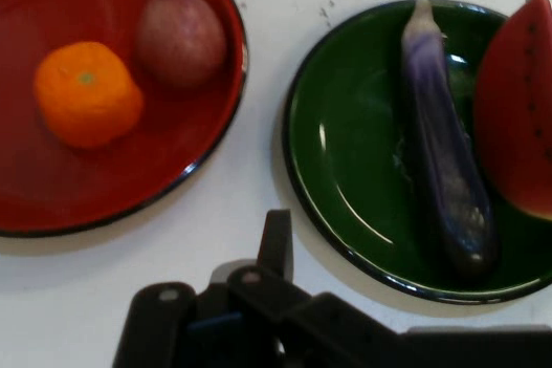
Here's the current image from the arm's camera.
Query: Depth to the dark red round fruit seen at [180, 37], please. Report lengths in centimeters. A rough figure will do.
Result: Roughly 42 cm
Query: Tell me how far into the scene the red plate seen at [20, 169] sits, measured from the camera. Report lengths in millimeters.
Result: Roughly 418 mm
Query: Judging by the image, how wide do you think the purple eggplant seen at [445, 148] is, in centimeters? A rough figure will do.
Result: Roughly 4 cm
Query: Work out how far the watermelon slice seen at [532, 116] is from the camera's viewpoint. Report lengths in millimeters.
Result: Roughly 400 mm
